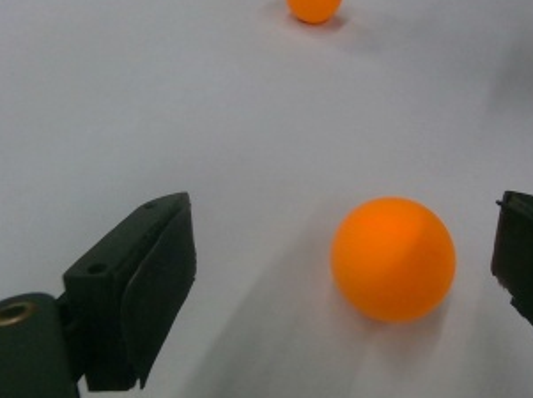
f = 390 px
width across the orange ball seen at (392, 252) = 3.8 cm
